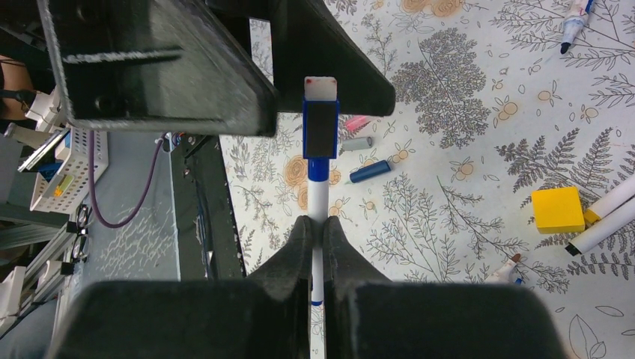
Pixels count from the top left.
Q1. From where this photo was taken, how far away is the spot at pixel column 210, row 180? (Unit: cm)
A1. 49.2cm or so.

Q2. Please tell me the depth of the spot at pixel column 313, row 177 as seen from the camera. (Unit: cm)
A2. It's about 13.2cm away.

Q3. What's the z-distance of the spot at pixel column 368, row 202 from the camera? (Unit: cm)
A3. Approximately 32.0cm.

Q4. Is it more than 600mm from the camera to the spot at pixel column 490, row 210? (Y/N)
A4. N

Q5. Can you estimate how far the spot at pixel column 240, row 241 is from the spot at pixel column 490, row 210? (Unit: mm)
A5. Estimated: 291mm.

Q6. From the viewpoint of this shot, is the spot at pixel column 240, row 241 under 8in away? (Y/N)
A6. N

